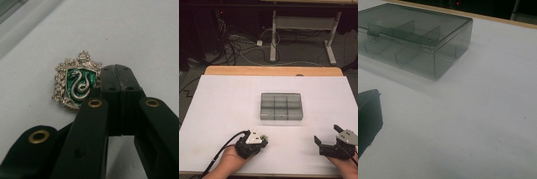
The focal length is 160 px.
please estimate depth for the small silver crest badge at x=76, y=84
Answer in mm. Answer: 102 mm
please estimate depth for the point at x=165, y=27
Answer in mm. Answer: 128 mm
please estimate depth for the point at x=149, y=75
Answer in mm. Answer: 110 mm
please estimate depth for the point at x=79, y=30
Answer in mm. Answer: 132 mm
please estimate depth for the point at x=51, y=21
Answer in mm. Answer: 139 mm
please estimate depth for the point at x=154, y=23
Answer in mm. Answer: 130 mm
